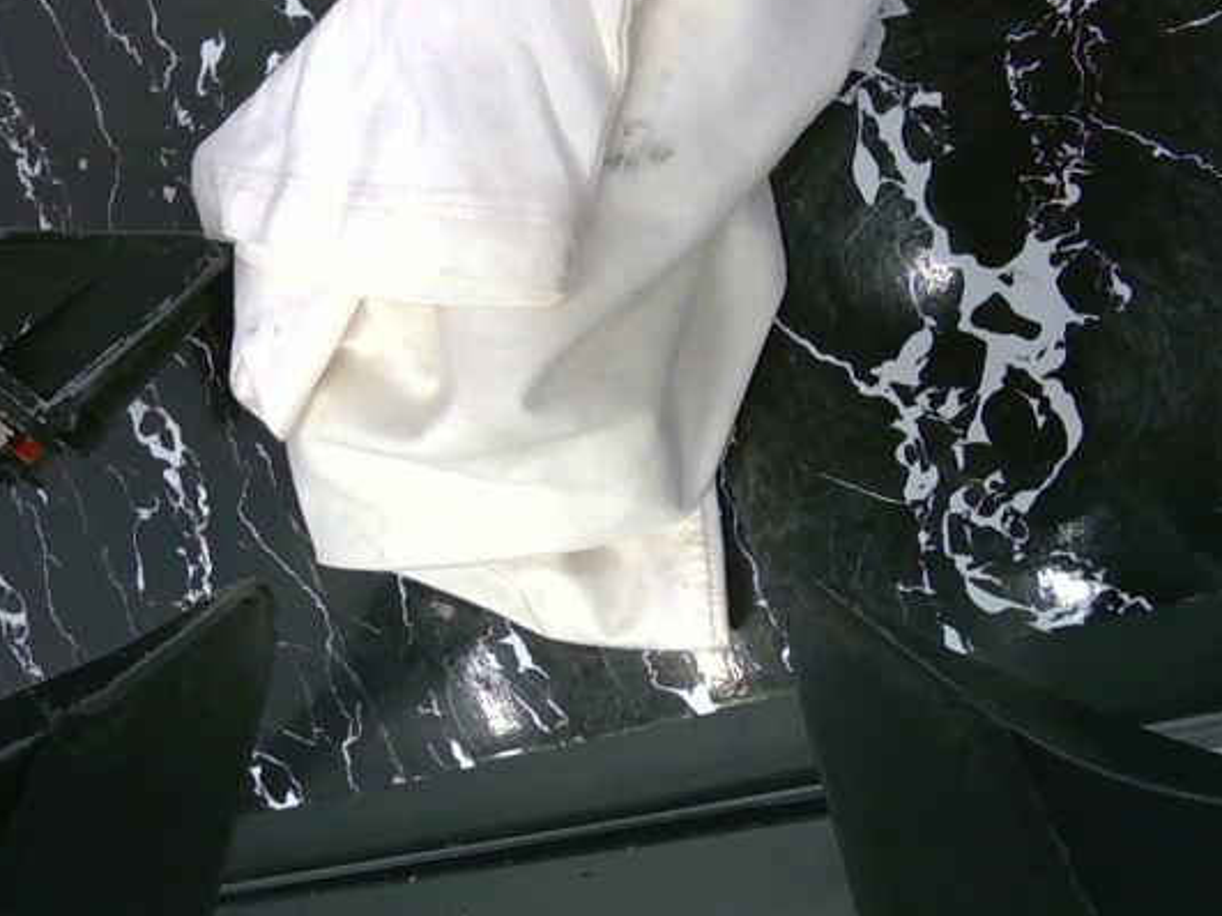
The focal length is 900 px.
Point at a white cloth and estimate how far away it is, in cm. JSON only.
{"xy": [493, 201], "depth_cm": 21.8}
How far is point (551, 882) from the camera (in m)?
0.353
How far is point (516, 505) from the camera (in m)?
0.273
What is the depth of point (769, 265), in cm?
25.7
